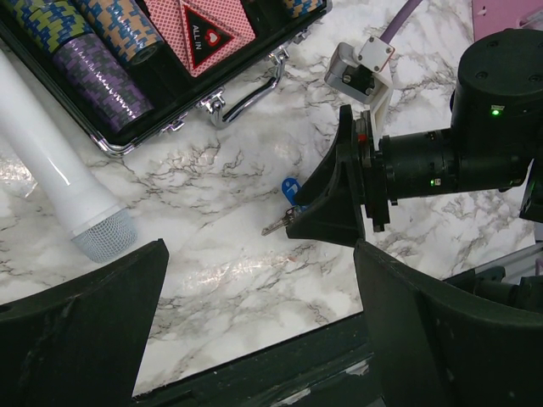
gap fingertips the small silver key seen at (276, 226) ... 22.8 cm
